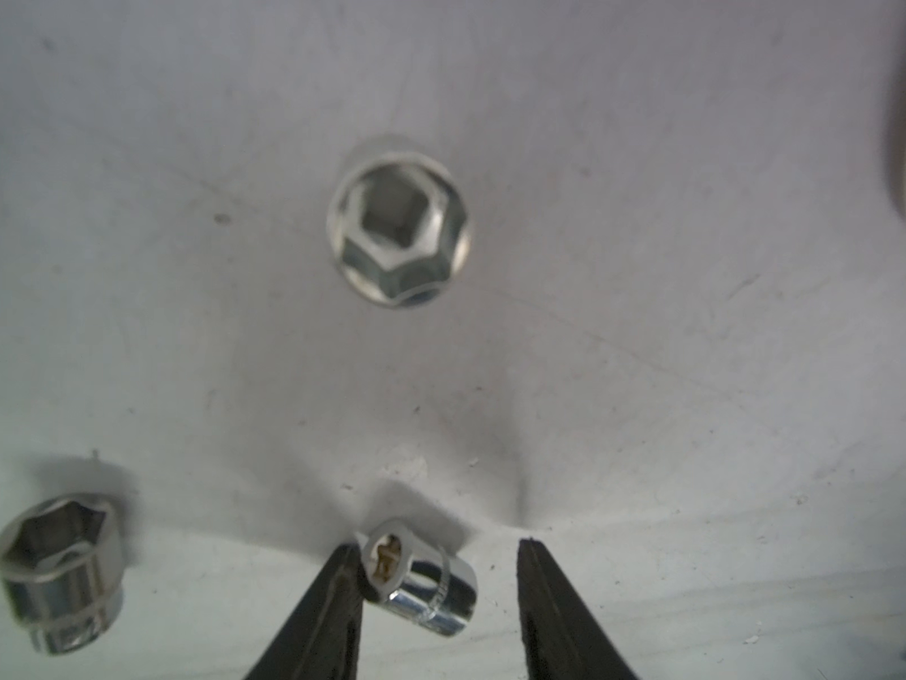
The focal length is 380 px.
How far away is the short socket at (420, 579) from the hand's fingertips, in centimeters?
1.0cm
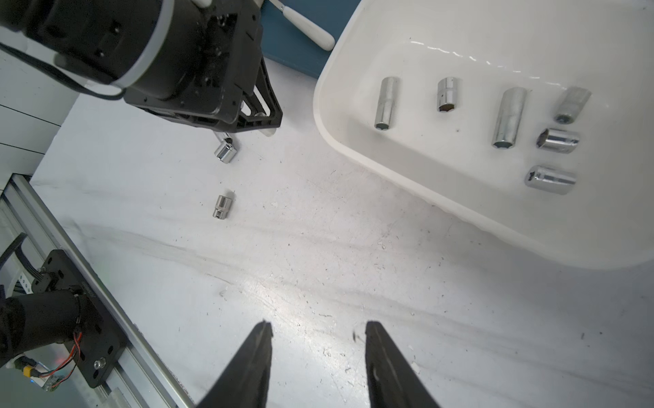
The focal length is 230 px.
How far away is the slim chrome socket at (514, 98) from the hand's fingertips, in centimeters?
25.3cm
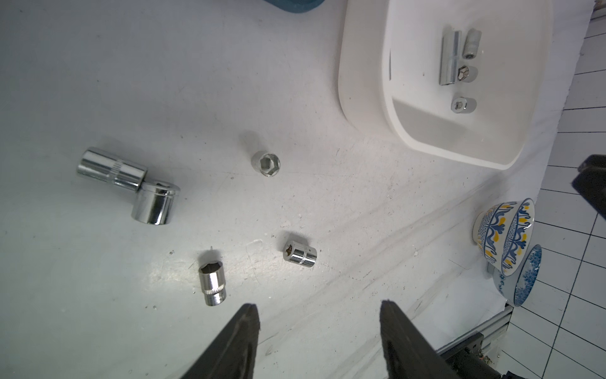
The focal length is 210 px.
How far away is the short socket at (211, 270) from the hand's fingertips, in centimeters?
8.6cm
